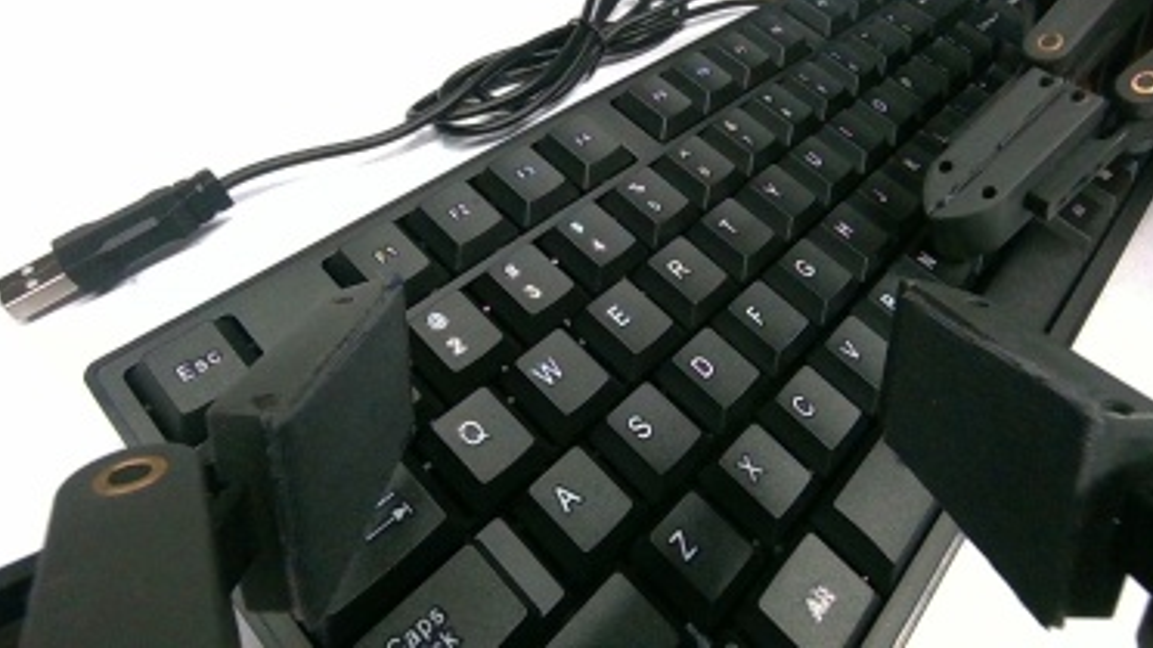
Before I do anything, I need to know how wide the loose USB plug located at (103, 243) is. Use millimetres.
That'd be about 13 millimetres.
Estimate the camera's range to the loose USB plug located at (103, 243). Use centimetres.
Roughly 13.8 centimetres from the viewpoint.
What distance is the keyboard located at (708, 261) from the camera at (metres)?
The keyboard located at (708, 261) sits about 0.148 metres away.
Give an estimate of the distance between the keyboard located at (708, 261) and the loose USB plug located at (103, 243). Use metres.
I get 0.127 metres.
